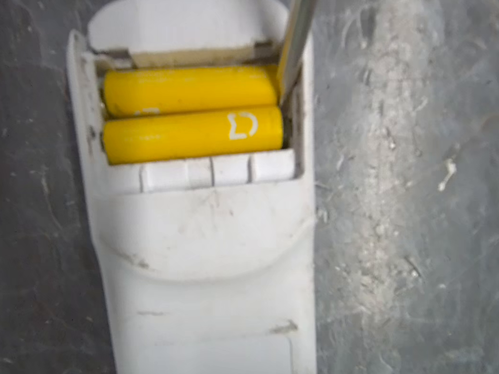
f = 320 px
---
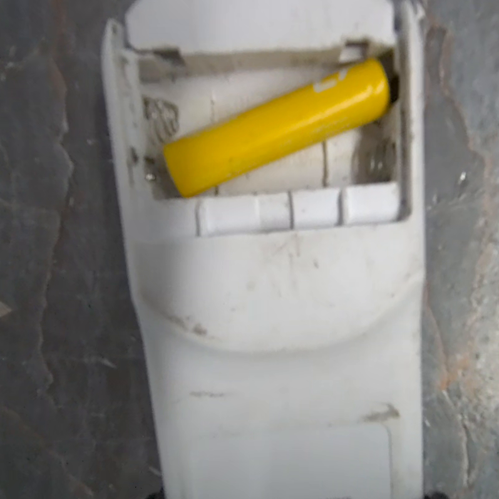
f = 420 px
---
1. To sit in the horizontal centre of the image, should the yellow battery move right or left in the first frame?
Right.
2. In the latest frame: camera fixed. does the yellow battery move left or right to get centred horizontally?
Left.
